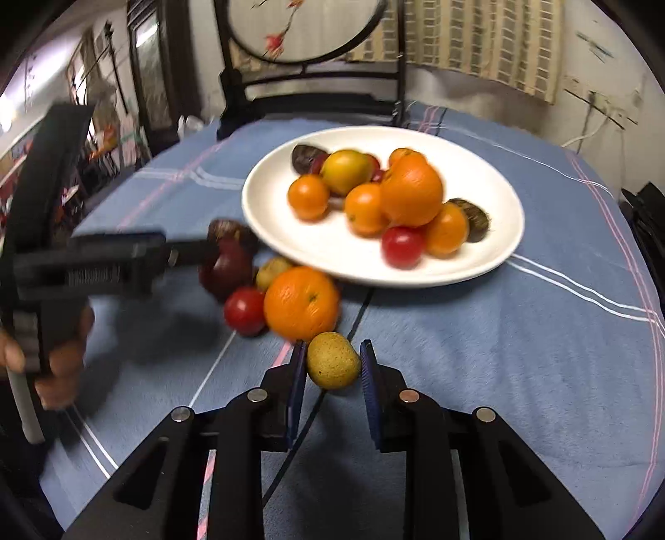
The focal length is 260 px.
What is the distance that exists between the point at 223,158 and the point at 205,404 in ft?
1.158

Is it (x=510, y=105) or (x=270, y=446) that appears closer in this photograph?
(x=270, y=446)

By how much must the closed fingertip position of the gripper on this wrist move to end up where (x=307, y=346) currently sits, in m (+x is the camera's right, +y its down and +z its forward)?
(-0.016, -0.002, 0.006)

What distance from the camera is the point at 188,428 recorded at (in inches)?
2.24

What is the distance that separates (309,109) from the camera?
388mm

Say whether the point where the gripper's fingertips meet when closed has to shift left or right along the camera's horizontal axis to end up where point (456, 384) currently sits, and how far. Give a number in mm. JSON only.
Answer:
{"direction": "right", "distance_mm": 69}

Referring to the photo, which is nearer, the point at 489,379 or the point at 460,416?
the point at 460,416

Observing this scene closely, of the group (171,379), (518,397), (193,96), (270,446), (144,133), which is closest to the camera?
(270,446)

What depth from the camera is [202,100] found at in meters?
1.150

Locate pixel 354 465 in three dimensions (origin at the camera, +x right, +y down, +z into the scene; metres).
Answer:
(0.010, 0.093, 0.106)

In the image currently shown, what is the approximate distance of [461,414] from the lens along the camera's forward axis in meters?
0.070

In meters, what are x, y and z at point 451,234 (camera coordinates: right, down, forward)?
(0.080, -0.033, 0.159)

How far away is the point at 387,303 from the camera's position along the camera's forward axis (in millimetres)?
165

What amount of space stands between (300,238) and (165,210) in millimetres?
206

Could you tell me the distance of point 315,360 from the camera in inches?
4.36

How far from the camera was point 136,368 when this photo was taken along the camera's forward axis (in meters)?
0.141

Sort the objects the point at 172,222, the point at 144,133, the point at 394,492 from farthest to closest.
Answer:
the point at 144,133 → the point at 172,222 → the point at 394,492

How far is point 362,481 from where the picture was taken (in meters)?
0.100

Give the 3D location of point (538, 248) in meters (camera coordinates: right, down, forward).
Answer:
(0.198, -0.033, 0.188)

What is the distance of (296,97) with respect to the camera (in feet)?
1.242

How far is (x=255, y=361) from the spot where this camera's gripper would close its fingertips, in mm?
54

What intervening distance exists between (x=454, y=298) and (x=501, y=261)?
0.139ft

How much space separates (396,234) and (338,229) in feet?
0.191

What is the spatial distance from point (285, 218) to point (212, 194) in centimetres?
13.2

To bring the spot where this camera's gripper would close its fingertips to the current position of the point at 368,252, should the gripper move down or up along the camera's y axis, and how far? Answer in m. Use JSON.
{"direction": "up", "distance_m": 0.059}

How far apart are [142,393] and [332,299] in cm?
15.1
